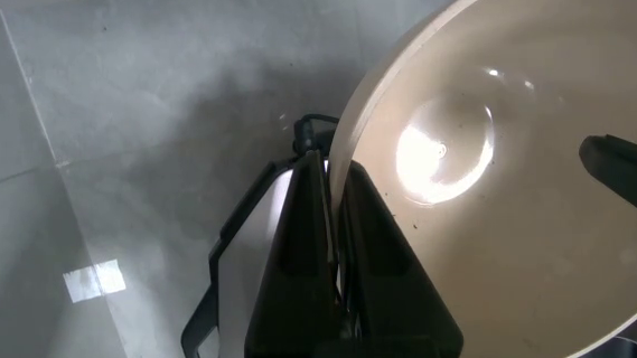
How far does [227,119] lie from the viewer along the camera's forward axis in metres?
0.642

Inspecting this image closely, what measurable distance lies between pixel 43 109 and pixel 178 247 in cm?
32.6

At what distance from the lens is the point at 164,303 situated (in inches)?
27.92

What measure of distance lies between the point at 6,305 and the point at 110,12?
452mm

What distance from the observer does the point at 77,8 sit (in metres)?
0.551

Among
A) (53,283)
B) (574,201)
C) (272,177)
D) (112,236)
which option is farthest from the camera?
(112,236)

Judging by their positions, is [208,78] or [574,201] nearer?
[574,201]

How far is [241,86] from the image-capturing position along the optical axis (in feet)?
2.079

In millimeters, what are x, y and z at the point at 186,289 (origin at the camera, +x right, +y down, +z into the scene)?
(-264, 220, 707)

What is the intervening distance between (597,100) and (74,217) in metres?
0.719

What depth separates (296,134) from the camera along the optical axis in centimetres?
47.6

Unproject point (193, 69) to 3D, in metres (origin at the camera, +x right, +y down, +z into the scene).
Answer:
(-0.214, -0.186, 0.609)

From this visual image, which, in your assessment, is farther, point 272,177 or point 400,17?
point 400,17

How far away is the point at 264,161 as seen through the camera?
676mm

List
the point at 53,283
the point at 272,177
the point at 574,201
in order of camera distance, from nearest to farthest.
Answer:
the point at 574,201, the point at 272,177, the point at 53,283

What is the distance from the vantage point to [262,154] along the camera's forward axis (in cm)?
67.2

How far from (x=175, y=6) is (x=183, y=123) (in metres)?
0.191

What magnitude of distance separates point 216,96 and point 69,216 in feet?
1.072

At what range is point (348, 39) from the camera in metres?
0.657

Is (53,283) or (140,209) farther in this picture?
(140,209)

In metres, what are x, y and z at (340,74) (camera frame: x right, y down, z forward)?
(0.039, -0.191, 0.669)

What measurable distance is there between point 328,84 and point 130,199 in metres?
0.414

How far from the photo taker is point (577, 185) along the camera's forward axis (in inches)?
6.40
